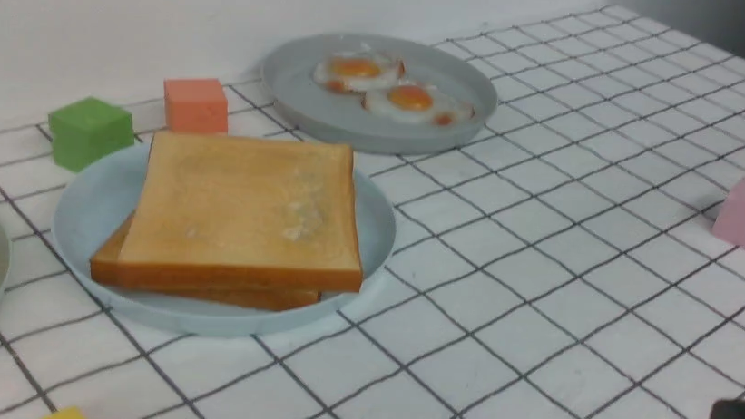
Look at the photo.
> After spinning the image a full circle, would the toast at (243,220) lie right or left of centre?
Left.
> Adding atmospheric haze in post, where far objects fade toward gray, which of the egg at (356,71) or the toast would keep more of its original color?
The toast.
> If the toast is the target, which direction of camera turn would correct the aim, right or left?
Left.
